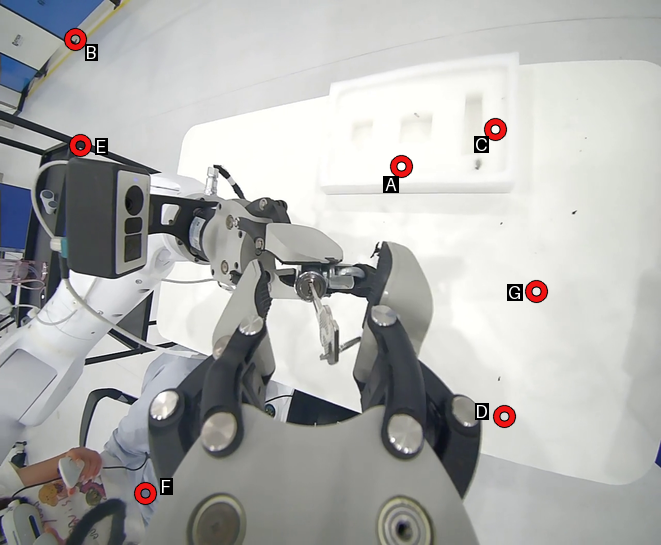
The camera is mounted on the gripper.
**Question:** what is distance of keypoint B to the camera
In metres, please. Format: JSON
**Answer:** {"answer_m": 2.892}

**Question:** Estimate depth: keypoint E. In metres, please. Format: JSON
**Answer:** {"answer_m": 0.770}

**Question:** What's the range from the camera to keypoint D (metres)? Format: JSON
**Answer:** {"answer_m": 0.337}

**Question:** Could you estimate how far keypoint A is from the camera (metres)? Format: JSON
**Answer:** {"answer_m": 0.397}

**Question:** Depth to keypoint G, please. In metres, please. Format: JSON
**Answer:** {"answer_m": 0.335}

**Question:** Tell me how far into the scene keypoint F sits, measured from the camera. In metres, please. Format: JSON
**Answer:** {"answer_m": 0.659}

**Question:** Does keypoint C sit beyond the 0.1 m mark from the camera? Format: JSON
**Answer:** {"answer": true}

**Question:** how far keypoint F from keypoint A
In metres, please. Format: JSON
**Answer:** {"answer_m": 1.085}

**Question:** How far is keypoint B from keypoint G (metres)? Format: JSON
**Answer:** {"answer_m": 5.467}

